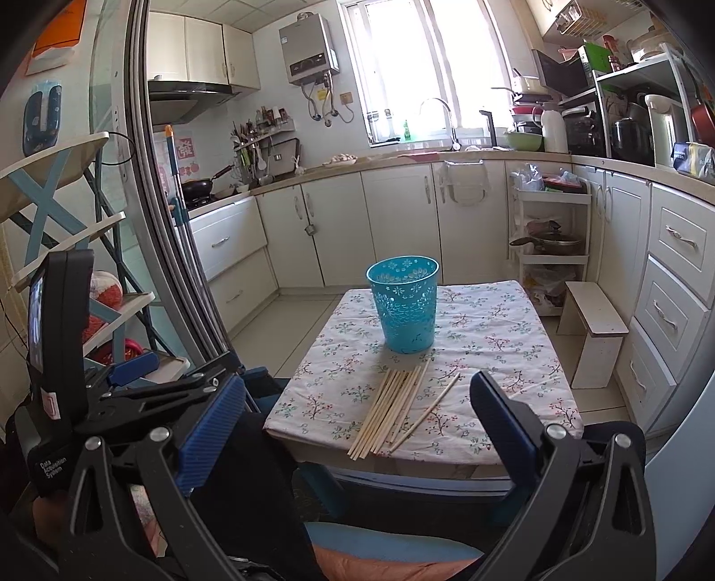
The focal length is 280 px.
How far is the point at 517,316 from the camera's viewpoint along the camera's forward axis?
0.537 metres

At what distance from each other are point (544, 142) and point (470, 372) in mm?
1318

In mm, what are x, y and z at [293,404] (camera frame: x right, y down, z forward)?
(-110, 181, 441)

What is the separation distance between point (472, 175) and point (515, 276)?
507mm

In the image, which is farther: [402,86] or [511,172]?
[402,86]

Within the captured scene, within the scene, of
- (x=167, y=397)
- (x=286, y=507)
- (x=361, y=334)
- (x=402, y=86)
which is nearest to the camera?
(x=167, y=397)

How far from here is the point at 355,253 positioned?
5.150 feet

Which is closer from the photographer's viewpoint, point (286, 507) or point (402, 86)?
point (286, 507)

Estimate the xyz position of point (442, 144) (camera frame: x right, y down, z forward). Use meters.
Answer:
(0.574, -1.044, 1.578)

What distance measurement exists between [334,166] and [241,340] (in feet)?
3.700

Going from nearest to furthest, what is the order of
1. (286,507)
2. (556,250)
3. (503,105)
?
(286,507)
(556,250)
(503,105)

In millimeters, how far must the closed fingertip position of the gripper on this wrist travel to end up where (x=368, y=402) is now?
325

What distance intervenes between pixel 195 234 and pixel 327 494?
4.056 feet

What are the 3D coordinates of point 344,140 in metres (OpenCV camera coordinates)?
(-0.091, -1.139, 1.735)

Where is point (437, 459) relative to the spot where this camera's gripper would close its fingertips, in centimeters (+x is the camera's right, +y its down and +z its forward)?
(10.3, 17.1, 17.4)

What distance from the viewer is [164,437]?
61 millimetres

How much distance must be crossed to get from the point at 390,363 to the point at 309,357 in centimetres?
17.0

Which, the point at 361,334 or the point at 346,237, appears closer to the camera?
the point at 361,334

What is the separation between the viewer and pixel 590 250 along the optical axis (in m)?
0.874

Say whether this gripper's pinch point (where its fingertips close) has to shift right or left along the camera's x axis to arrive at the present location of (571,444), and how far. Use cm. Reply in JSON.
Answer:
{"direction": "right", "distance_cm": 6.7}

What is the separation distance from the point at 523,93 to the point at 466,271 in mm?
1141

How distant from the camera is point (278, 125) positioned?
169.0cm

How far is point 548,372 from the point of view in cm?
37.4

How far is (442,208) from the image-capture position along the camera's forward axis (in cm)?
127.6

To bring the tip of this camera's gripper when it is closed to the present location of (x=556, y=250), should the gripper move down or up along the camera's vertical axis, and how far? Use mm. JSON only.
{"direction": "up", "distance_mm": 247}

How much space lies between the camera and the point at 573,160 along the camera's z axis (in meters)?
0.880

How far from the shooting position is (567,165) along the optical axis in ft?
3.022
